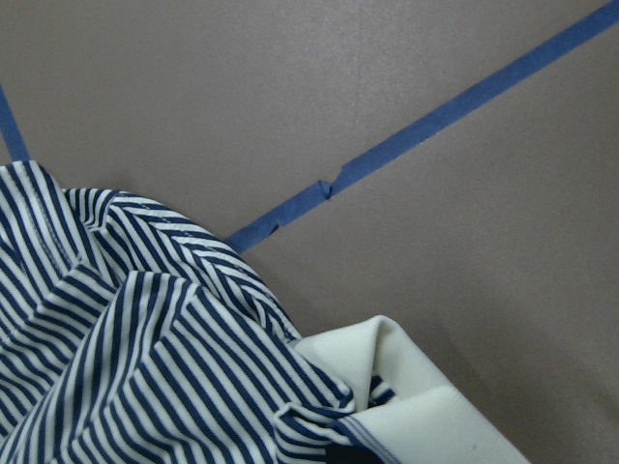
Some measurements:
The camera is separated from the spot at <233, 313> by 7.0 in.
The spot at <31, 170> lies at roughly 7.9 in from the camera.
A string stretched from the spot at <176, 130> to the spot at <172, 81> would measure 1.1 in.
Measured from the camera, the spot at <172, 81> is 9.0 in away.
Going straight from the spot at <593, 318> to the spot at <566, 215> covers 1.6 in.
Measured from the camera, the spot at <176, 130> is 8.7 in away.
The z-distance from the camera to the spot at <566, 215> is 7.0 in.
